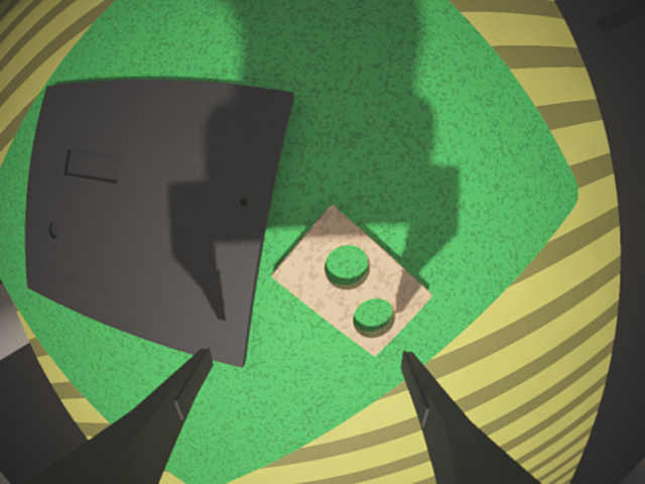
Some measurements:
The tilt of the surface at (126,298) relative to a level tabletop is 0 deg.
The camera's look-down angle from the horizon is 81 deg.
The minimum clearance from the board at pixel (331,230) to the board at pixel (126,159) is 8 millimetres.
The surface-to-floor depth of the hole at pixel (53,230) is 3 millimetres.
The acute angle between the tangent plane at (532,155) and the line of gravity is 90 deg.
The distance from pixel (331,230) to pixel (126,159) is 120 millimetres.
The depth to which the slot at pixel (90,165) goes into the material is 3 millimetres.
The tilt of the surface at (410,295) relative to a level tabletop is 0 deg.
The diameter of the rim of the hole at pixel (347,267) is 24 millimetres.
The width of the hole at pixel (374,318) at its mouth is 24 millimetres.
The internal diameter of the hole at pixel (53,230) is 12 millimetres.
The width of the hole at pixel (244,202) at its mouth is 4 millimetres.
